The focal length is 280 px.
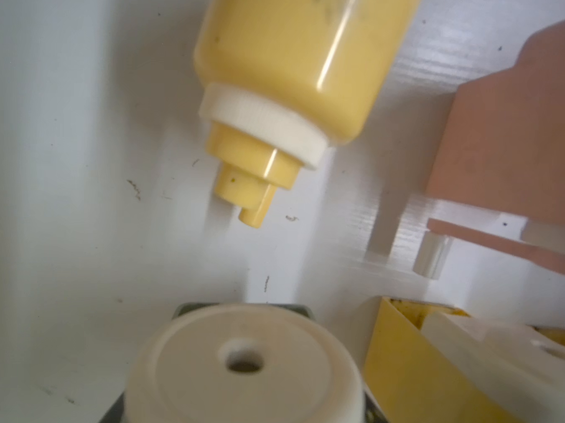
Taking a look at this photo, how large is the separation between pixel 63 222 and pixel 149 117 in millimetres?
65

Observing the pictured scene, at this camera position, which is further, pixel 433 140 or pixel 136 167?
pixel 433 140

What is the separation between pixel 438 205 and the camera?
155mm

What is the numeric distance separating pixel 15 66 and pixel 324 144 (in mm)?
142

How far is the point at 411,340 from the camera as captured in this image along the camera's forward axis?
13.0 centimetres

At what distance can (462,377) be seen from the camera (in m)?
0.10

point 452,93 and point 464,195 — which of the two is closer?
point 464,195

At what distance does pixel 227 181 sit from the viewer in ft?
0.24

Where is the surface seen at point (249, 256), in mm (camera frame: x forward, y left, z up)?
(142, 18, -22)

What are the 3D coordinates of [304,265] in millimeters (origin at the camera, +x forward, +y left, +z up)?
(148, -10, -27)

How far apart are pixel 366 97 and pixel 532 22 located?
134 millimetres

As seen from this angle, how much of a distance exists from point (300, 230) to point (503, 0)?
0.13 metres

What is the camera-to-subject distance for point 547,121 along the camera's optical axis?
99 millimetres

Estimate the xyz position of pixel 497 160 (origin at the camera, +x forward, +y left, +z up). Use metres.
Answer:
(0.112, -0.075, 0.017)

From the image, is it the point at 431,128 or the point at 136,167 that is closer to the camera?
the point at 136,167

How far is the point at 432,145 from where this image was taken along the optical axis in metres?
0.15

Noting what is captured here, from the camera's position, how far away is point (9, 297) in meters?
0.12

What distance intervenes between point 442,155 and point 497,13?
63mm

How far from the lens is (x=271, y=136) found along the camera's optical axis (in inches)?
2.43

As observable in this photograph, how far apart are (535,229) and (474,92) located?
5.8 centimetres

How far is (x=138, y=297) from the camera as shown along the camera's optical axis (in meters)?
0.14
